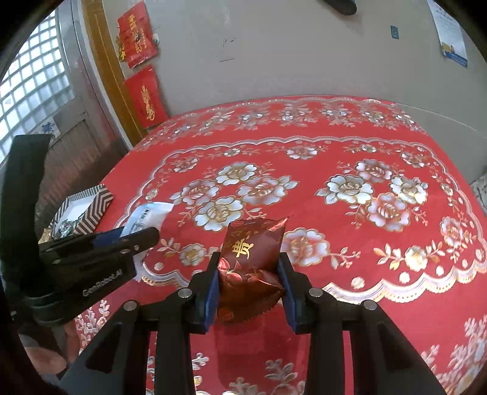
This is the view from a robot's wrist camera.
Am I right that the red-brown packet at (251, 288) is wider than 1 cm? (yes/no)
Yes
